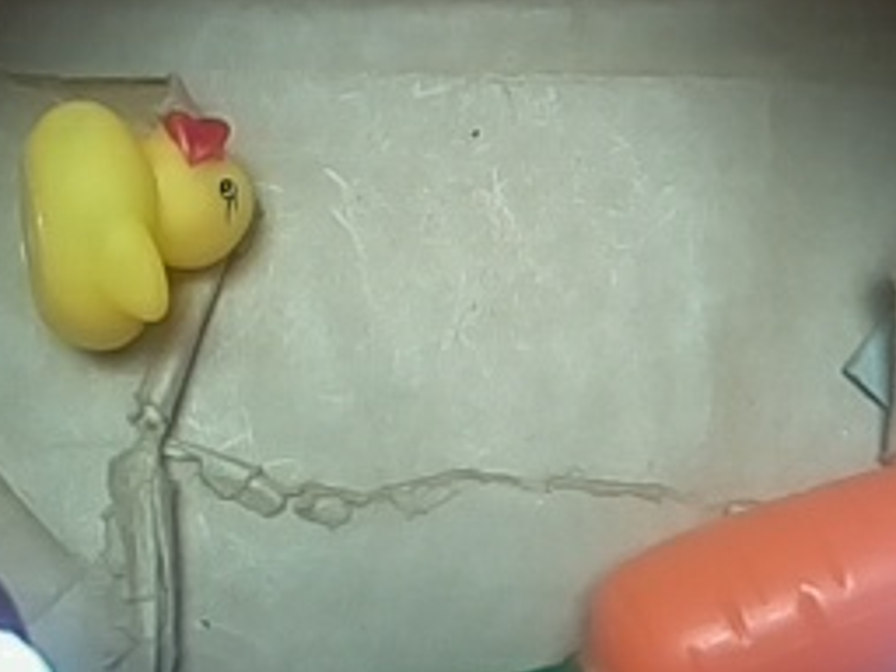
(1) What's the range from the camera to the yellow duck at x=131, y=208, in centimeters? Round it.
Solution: It's roughly 15 cm from the lens.
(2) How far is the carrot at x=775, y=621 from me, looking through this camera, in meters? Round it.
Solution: Somewhere near 0.14 m.
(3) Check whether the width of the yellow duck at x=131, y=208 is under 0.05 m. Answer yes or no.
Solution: Yes
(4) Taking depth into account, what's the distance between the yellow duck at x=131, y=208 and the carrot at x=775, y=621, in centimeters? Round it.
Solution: approx 9 cm
